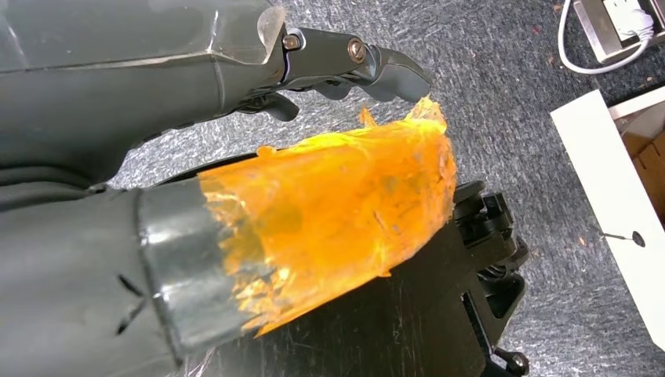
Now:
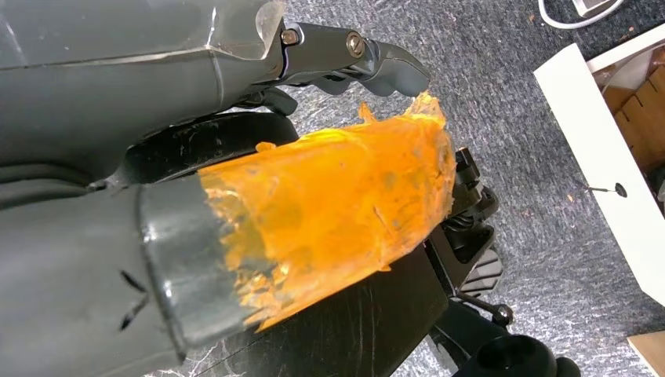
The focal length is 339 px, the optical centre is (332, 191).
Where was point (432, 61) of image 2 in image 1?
[449, 94]
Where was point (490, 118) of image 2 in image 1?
[504, 154]
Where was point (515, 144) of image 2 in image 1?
[528, 183]
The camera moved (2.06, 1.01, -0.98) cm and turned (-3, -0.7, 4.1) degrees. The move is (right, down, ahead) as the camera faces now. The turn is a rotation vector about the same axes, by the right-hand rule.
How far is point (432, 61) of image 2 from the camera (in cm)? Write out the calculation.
Match in image 1: (449, 94)
Lens distortion: small
With the camera's turn undone = (449, 94) rotated by (3, 0.7, -4.1) degrees = (448, 66)
Parallax in x = 448 - 432 = 16 px
Pixels from centre = 448 - 332 = 116 px
Depth = (focal length · move right - pixels from centre · move ahead) / parallax = (339 · 2.06 - 116 · (-0.98)) / 16 = (698.34 - (-113.68)) / 16 = 812.02 / 16 = 50.8 cm
